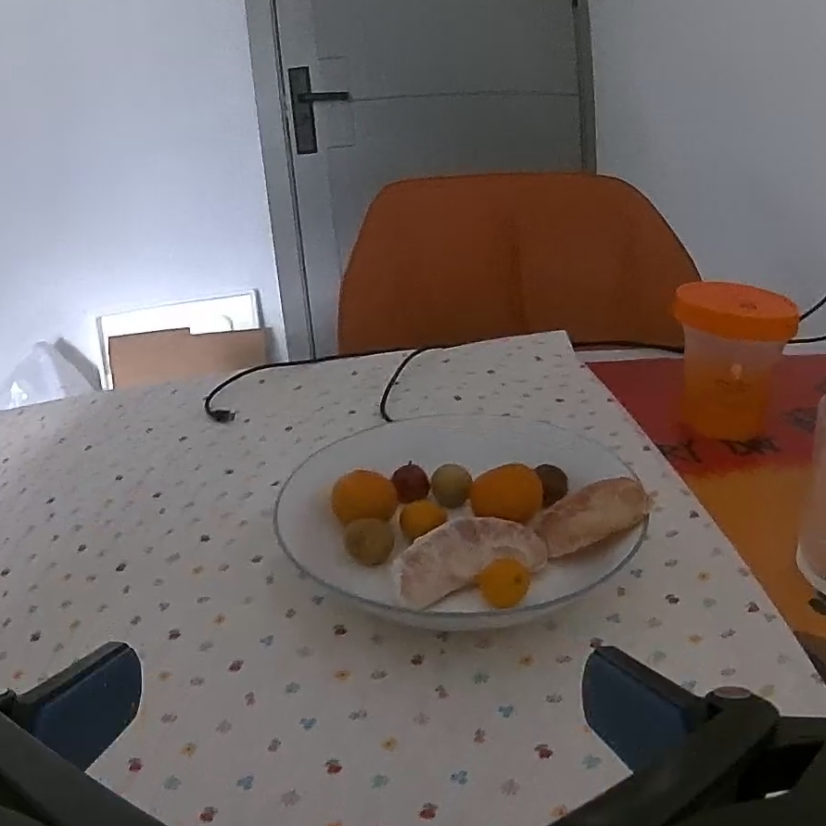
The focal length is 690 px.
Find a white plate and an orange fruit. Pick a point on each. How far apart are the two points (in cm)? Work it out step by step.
White plate: at (479, 443), depth: about 46.0 cm
Orange fruit: at (511, 493), depth: about 38.8 cm
Difference across the image: about 3.3 cm
Depth difference = 46.0 - 38.8 = 7.2 cm
Total distance = sqrt(difference across the image^2 + depth difference^2) = sqrt(3.3^2 + 7.2^2) = 7.9 cm
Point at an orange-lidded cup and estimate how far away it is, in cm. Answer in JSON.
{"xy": [737, 330], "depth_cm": 44.0}
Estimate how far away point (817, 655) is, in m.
0.292
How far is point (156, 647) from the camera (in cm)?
35.1
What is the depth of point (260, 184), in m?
1.702
